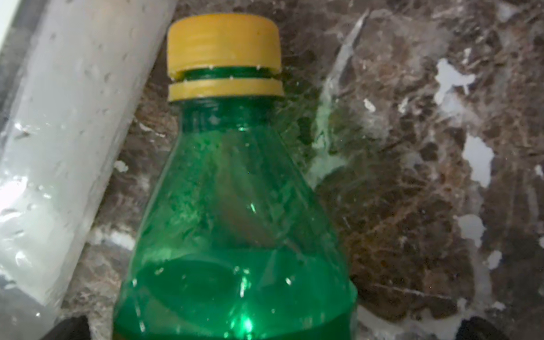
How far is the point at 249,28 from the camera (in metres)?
0.09

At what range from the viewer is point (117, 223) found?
0.14m

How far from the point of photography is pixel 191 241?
85mm

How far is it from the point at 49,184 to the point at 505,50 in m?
0.13

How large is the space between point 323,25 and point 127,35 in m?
0.06

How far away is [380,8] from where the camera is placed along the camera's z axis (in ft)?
0.40

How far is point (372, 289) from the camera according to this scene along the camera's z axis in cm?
13.3

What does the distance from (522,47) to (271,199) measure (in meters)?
0.09

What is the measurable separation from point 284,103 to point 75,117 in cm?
6.4

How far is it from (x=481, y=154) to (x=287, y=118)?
0.202 ft

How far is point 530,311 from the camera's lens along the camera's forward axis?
0.415ft

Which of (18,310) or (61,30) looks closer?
(61,30)

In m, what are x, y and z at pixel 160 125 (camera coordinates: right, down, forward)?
(-0.040, -0.015, 0.138)

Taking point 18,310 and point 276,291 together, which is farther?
point 18,310

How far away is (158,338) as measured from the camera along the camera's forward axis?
0.269 ft

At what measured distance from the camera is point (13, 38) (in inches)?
3.04

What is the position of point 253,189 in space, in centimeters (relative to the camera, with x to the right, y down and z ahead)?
(-0.4, 0.4, 9.0)

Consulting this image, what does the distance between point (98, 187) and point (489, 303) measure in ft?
0.41

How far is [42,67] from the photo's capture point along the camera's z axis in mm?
83

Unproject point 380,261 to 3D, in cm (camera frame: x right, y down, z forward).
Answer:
(3.5, 2.7, 13.2)

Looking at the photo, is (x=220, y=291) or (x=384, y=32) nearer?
(x=220, y=291)
